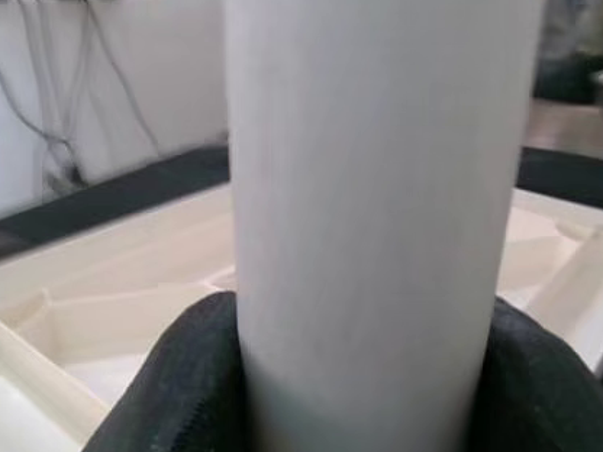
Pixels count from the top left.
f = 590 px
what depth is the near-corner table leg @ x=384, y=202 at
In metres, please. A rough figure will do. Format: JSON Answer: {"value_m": 0.06}
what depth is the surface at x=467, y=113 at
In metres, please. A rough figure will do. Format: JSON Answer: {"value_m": 0.06}
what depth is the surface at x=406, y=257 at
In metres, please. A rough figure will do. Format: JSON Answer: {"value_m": 0.06}
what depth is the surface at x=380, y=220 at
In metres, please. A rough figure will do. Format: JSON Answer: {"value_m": 0.06}
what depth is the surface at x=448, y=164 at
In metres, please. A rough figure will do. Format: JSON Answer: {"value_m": 0.06}
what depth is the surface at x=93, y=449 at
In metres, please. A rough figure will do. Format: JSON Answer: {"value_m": 0.06}
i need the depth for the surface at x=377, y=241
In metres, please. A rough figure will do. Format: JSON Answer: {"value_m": 0.06}
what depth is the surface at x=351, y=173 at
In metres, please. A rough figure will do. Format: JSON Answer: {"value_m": 0.06}
